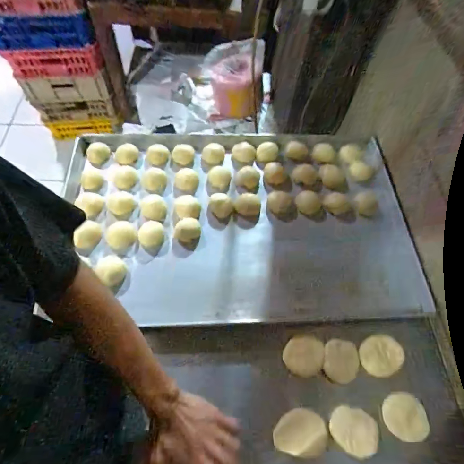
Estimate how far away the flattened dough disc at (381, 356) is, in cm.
53.7
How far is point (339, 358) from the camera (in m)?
0.523
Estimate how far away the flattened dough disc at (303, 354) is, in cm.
53.0
